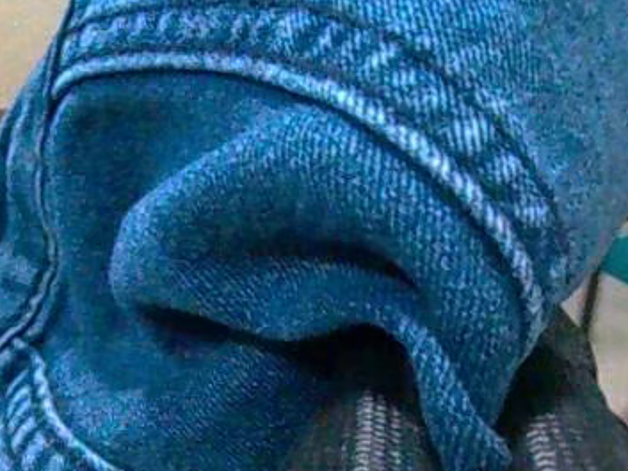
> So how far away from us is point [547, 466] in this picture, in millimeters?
61 millimeters.
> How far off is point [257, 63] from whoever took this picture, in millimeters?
83 millimeters.
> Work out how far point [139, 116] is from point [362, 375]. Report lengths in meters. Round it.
0.05 meters.
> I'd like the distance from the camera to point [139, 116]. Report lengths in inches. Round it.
4 inches.
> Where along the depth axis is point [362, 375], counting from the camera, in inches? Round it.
3 inches.
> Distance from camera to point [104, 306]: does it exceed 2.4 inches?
Yes.
